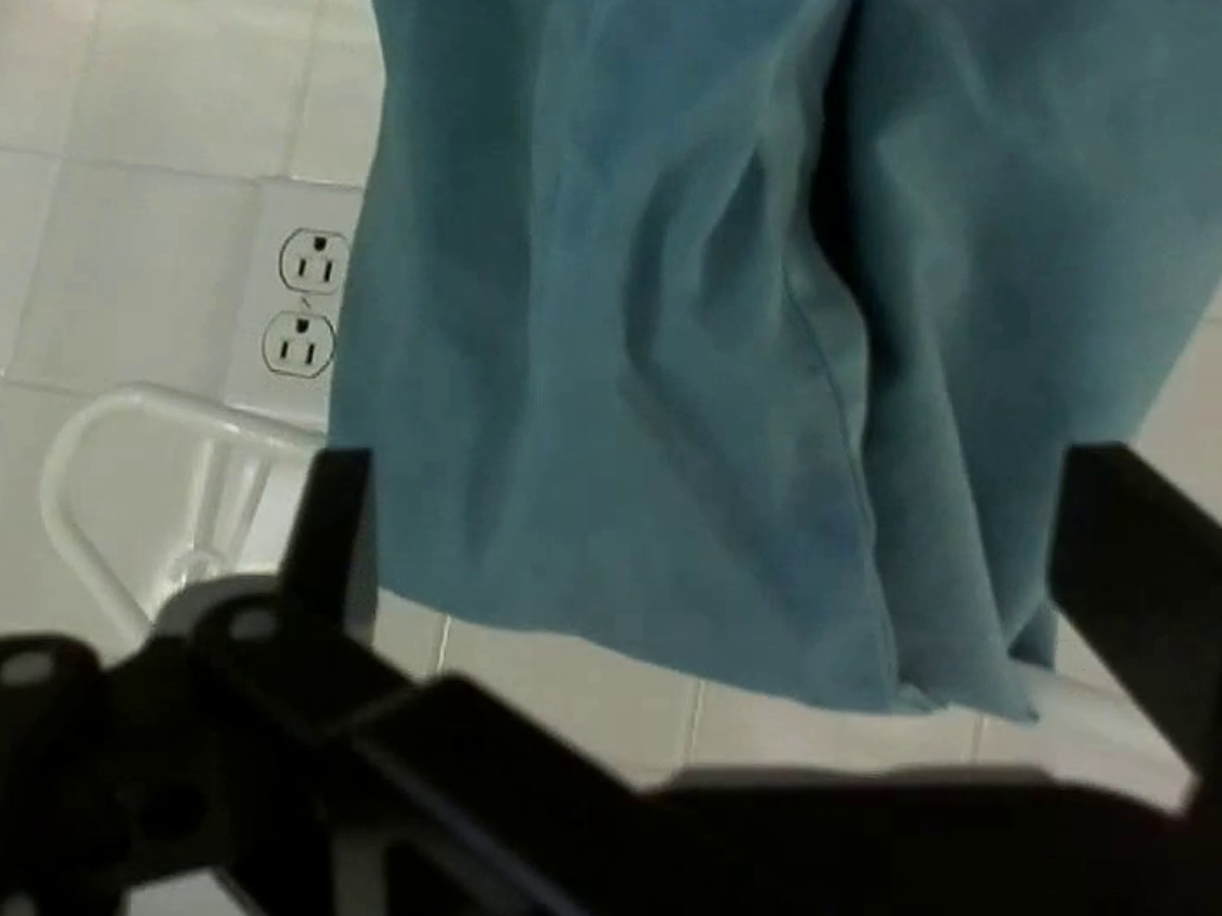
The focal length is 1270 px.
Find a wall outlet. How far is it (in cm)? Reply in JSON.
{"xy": [305, 216], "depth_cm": 58.6}
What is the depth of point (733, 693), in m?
0.53
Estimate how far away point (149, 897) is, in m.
0.54
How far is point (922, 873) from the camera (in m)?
0.09
